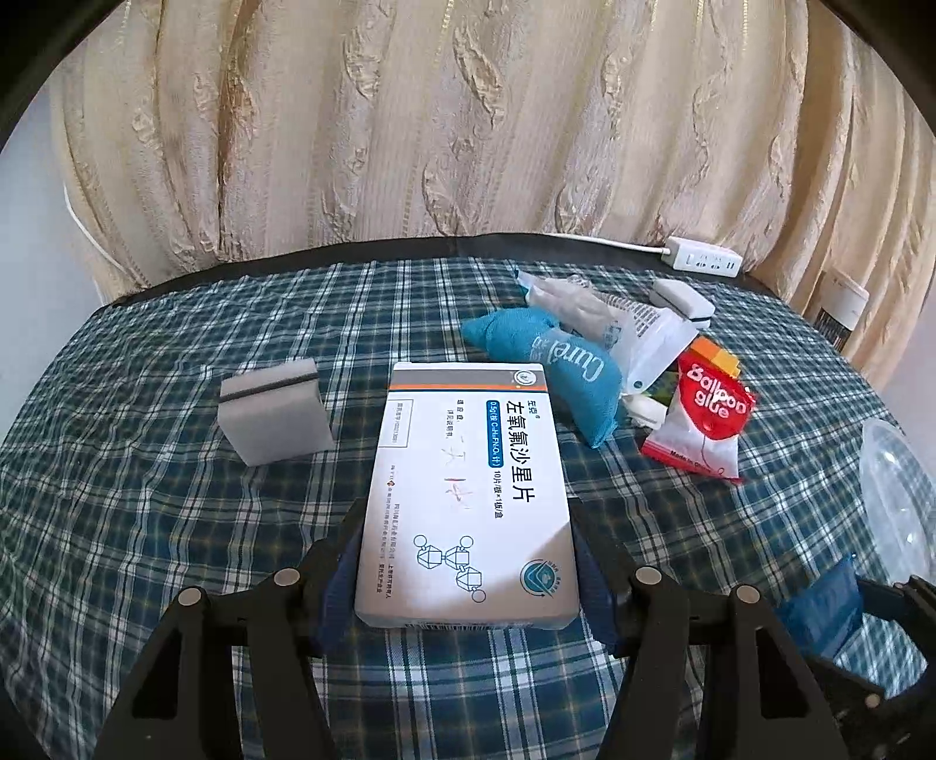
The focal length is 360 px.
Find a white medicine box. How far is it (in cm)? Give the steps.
Location: (468, 497)
Edge pixels: (368, 495), (567, 496)
Apparent size = √((567 - 368)² + (496 - 495)²) = 199 px
Actual size ≈ 6.4 cm
Distance = focal length · actual size / apparent size = 360 · 6.4 / 199 = 11.6 cm
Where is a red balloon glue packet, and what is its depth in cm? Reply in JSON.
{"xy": [702, 415], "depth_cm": 18.2}
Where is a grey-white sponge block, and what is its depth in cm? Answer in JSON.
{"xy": [275, 410], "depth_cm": 14.8}
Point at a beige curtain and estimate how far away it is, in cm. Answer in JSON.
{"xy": [439, 117], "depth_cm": 30.4}
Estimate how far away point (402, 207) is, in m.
0.39
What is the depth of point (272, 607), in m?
0.06
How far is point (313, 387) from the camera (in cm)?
15.4
